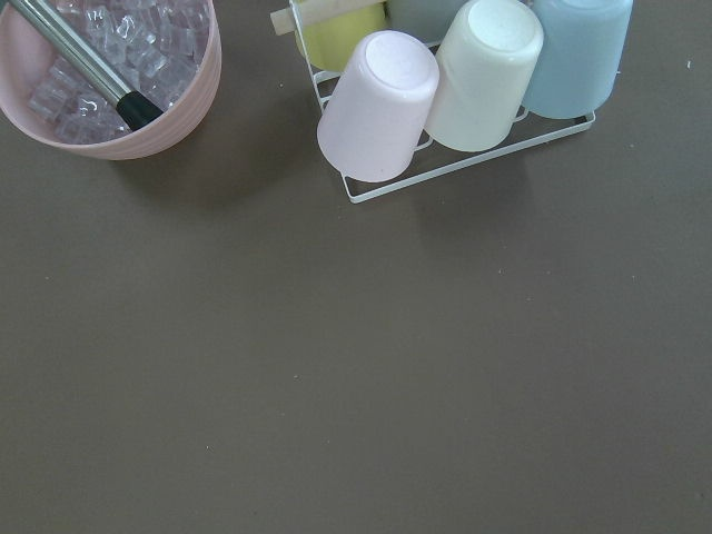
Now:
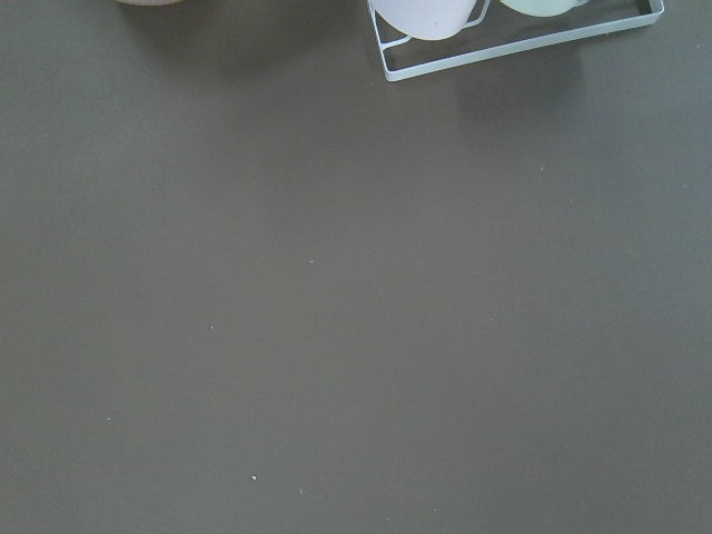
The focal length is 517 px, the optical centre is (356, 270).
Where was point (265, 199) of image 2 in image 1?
[249, 322]
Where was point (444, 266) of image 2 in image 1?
[419, 371]
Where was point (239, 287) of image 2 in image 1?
[231, 407]
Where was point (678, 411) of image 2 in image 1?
[652, 494]
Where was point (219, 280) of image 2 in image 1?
[212, 402]
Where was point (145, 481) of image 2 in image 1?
out of view
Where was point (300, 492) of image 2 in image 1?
out of view
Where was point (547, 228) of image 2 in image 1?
[511, 327]
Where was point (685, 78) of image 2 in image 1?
[623, 176]
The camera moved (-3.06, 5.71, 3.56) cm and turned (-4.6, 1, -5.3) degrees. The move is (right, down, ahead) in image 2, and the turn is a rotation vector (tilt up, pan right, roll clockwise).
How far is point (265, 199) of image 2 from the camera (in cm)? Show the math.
In image 1: (249, 322)
Lens distortion: small
Without the rotation = (249, 322) rotated by (4.6, -1, 5.3) degrees = (238, 270)
Parallax in y = 270 - 199 = 71 px
Pixels from centre = 270 - 270 = 0 px
Depth = (focal length · move down - pixels from centre · move ahead) / parallax = (517 · 5.71 - 0 · 3.56) / 71 = (2952.07 - 0) / 71 = 2952.07 / 71 = 41.6 cm
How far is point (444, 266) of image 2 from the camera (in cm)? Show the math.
In image 1: (419, 371)
Lens distortion: small
Without the rotation = (419, 371) rotated by (4.6, -1, 5.3) degrees = (402, 333)
Parallax in y = 333 - 266 = 67 px
Pixels from centre = 333 - 270 = 63 px
Depth = (focal length · move down - pixels from centre · move ahead) / parallax = (517 · 5.71 - 63 · 3.56) / 67 = (2952.07 - 224.28) / 67 = 2727.79 / 67 = 40.7 cm
